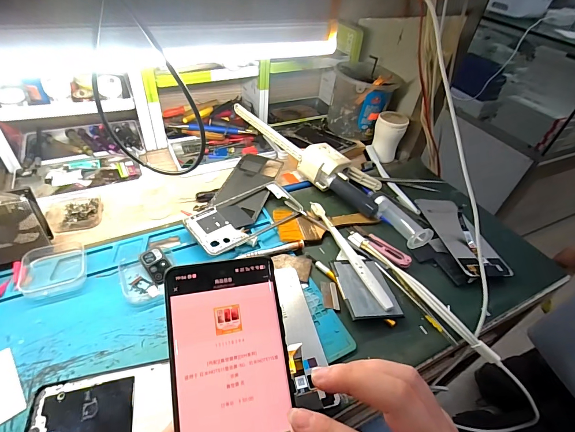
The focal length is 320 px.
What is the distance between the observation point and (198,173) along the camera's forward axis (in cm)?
54.1

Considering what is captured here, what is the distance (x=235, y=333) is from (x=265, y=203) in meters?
0.29

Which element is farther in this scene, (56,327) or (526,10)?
(526,10)

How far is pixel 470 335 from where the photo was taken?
1.176 ft

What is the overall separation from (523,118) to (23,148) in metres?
1.29

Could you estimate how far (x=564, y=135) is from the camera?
3.231 feet

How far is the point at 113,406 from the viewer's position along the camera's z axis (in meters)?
0.28

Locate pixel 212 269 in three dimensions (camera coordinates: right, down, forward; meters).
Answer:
(-0.052, 0.038, 0.227)

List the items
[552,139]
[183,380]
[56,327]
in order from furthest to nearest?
1. [552,139]
2. [56,327]
3. [183,380]

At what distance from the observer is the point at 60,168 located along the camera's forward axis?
1.704 ft

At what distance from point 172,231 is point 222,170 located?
156 mm

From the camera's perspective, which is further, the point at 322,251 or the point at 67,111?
the point at 67,111

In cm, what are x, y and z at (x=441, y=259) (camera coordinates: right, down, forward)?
(21.1, 6.0, 44.7)

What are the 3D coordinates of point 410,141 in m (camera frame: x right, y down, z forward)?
(0.229, -0.137, 0.605)

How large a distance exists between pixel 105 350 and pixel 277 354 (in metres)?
0.20

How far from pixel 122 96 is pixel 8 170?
20.2 cm

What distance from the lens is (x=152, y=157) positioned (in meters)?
0.57

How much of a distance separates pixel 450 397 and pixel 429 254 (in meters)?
0.84

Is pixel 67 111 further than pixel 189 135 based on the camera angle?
No

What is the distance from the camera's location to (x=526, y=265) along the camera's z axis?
44.2 cm

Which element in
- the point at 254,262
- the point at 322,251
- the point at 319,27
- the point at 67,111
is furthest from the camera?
the point at 67,111

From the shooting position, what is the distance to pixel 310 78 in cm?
75.6

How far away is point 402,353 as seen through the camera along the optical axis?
0.35 metres
